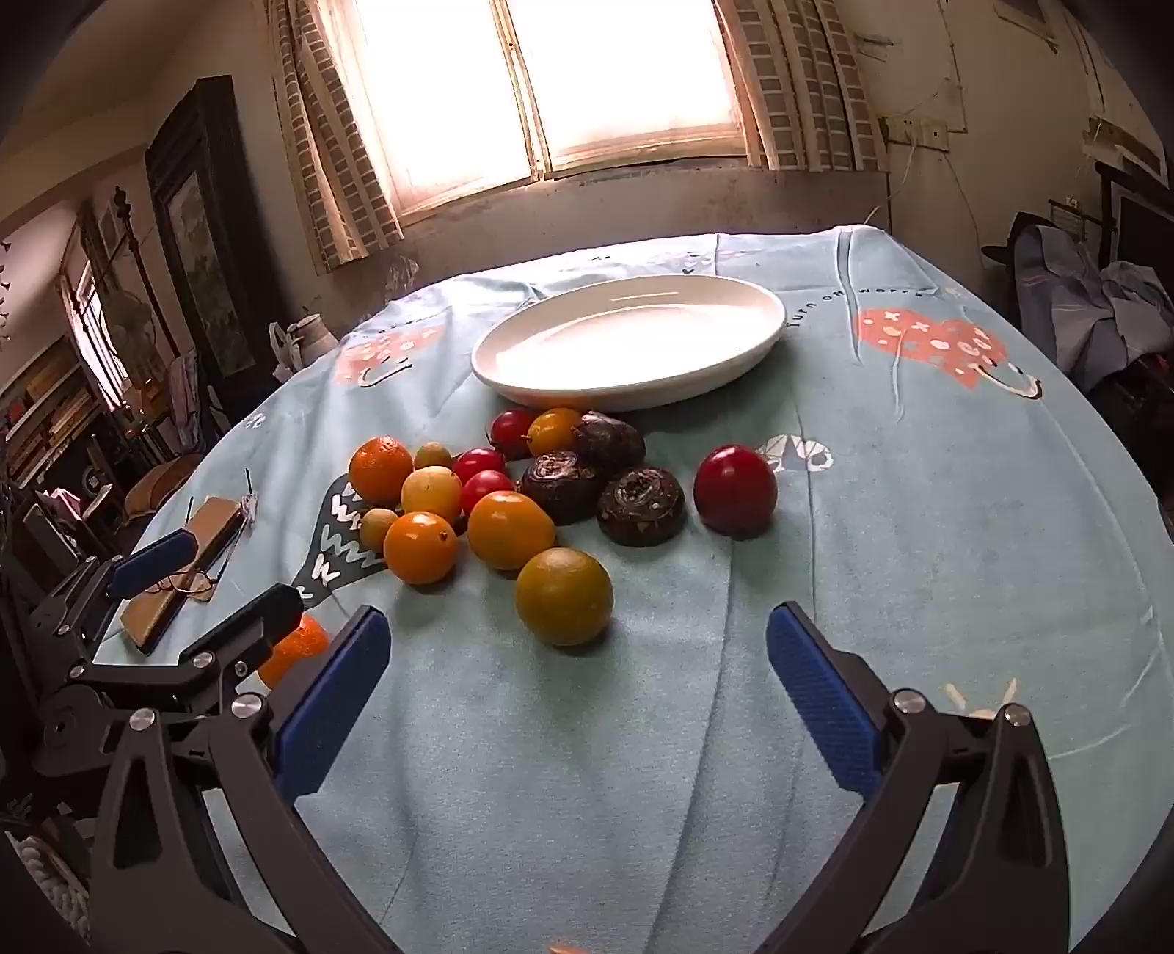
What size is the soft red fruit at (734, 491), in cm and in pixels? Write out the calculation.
True size ≈ 4.0 cm
Opposite edges: (721, 534), (749, 448)
Size in the image = √((749 - 721)² + (534 - 448)²) = 90 px
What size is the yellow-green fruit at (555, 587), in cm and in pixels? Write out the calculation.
True size ≈ 4.0 cm
Opposite edges: (529, 561), (602, 634)
Size in the image = √((602 - 529)² + (634 - 561)²) = 103 px
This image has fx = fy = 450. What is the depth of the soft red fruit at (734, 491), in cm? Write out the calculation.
Depth = focal length × true size / size in the image = 450 × 4.0 / 90 = 20.0 cm
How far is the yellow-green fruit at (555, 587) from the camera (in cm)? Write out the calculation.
Depth = focal length × true size / size in the image = 450 × 4.0 / 103 = 17.5 cm
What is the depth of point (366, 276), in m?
1.257
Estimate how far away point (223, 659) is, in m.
0.094
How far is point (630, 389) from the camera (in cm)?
24.8
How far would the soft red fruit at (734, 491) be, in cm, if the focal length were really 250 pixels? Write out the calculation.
Depth = focal length × true size / size in the image = 250 × 4.0 / 90 = 11.1 cm
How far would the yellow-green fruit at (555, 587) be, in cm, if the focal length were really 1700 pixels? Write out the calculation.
Depth = focal length × true size / size in the image = 1700 × 4.0 / 103 = 66.0 cm
